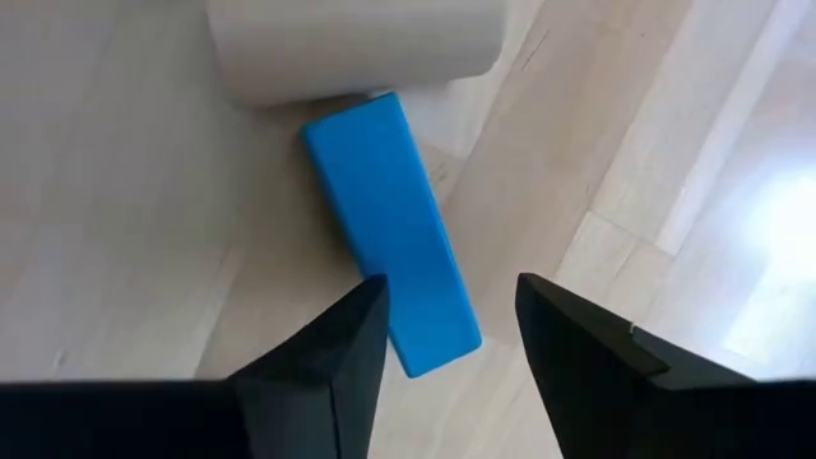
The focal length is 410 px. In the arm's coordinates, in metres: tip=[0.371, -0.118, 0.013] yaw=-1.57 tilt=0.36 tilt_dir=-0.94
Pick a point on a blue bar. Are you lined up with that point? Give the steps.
Blue bar: at (388, 230)
Where the gripper would land: (446, 300)
Error right in the picture ≈ -0.015 m
Error up in the picture ≈ 0.019 m
Picture right, in the arm's axes = (cos(yaw), sin(yaw)) = (cos(-1.57), sin(-1.57)) = (0.001, -1.000)
Picture up, in the arm's axes = (-sin(yaw), cos(yaw)) = (1.000, 0.001)
Move = error right × picture right + error up × picture up = -0.015 × (0.001, -1.000) + 0.019 × (1.000, 0.001) = (0.019, 0.015) m
Goal = tip + move = (0.371, -0.118) + (0.019, 0.015) = (0.390, -0.103) m
Length of the move = √(0.019² + 0.015²) = 0.024 m
Lined up (within 0.02 m)? 0.024 ≥ 0.02, so no
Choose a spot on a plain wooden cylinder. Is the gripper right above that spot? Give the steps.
Plain wooden cylinder: at (357, 46)
Where the gripper would land: (446, 300)
Error right in the picture ≈ -0.024 m
Error up in the picture ≈ 0.059 m
Picture right, in the arm's axes = (cos(yaw), sin(yaw)) = (cos(-1.57), sin(-1.57)) = (0.001, -1.000)
Picture up, in the arm's axes = (-sin(yaw), cos(yaw)) = (1.000, 0.001)
Move = error right × picture right + error up × picture up = -0.024 × (0.001, -1.000) + 0.059 × (1.000, 0.001) = (0.059, 0.024) m
Goal = tip + move = (0.371, -0.118) + (0.059, 0.024) = (0.430, -0.094) m
Length of the move = √(0.059² + 0.024²) = 0.064 m
Lined up (within 0.02 m)? 0.064 ≥ 0.02, so no
